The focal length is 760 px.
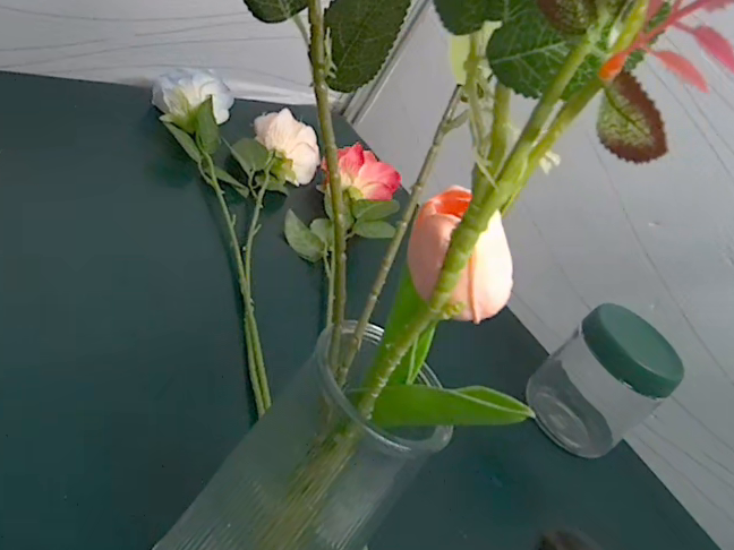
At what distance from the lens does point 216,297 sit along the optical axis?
0.645 meters

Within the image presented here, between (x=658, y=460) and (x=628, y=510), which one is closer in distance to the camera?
(x=628, y=510)

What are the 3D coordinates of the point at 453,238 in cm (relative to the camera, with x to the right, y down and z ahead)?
(2.5, -1.2, 25.7)

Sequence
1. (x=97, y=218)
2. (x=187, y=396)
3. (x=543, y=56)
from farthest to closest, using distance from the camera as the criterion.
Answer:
(x=97, y=218) → (x=187, y=396) → (x=543, y=56)

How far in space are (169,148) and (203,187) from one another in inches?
2.27

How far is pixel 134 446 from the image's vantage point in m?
0.500

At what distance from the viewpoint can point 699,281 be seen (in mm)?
863

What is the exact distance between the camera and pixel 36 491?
1.437 ft

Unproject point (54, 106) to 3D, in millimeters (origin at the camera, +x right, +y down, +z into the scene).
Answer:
(-306, -153, 693)

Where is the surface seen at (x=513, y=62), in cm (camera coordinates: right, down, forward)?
(3.7, -5.4, 21.5)

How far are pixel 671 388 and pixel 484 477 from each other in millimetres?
180

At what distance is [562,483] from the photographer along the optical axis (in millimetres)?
747

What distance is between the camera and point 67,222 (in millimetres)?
598

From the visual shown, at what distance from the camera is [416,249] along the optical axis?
287mm

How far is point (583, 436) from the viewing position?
77.8 cm

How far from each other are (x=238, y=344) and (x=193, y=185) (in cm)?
18.8

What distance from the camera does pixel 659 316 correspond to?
34.94 inches

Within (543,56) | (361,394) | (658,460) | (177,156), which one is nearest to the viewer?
(543,56)

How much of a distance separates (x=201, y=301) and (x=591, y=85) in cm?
45.5

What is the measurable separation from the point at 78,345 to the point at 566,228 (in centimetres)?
59.9

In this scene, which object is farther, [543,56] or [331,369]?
[331,369]

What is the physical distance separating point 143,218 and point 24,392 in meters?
0.220

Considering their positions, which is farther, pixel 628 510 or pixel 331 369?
pixel 628 510
